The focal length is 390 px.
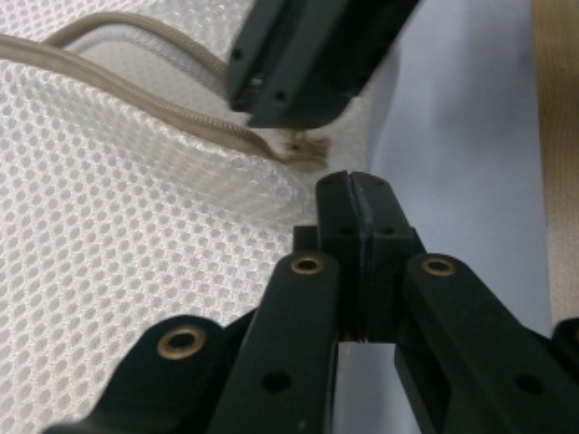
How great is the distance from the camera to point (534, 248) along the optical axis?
106 millimetres

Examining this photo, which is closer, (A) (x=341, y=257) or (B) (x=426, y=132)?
(A) (x=341, y=257)

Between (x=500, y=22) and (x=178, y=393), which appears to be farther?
(x=500, y=22)

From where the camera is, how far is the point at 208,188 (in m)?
0.103

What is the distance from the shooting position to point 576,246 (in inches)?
4.83

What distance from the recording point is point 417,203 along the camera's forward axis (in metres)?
0.115

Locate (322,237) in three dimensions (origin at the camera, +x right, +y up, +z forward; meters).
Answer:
(0.006, -0.003, 0.066)

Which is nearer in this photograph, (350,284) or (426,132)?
(350,284)

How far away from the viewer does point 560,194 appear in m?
0.132

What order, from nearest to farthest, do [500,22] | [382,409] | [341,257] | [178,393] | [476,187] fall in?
[178,393]
[341,257]
[382,409]
[476,187]
[500,22]

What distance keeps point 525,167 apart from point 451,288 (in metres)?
0.089

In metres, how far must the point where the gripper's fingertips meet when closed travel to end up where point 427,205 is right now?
0.024

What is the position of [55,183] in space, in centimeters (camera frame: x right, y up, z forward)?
(-6.1, 0.9, 10.8)

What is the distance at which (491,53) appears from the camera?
0.144 metres

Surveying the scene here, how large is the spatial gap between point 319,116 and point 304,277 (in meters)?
0.043

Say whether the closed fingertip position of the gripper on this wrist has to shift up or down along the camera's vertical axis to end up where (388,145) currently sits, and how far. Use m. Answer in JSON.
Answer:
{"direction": "up", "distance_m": 0.030}

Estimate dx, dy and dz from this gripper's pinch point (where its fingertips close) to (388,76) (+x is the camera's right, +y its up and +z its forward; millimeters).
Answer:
(16, 58, 29)

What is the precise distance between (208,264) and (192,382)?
54 millimetres

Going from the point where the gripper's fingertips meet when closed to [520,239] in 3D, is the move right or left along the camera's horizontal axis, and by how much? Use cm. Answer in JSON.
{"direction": "right", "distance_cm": 4.6}

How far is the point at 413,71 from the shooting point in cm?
14.1

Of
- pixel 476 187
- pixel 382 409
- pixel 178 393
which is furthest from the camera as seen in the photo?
pixel 476 187

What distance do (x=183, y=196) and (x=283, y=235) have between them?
1.09 inches

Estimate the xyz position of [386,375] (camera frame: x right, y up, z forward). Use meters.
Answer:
(0.023, -0.038, 0.091)

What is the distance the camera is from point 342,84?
0.264 ft

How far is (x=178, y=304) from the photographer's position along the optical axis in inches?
3.92

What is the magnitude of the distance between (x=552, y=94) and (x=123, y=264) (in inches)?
6.73
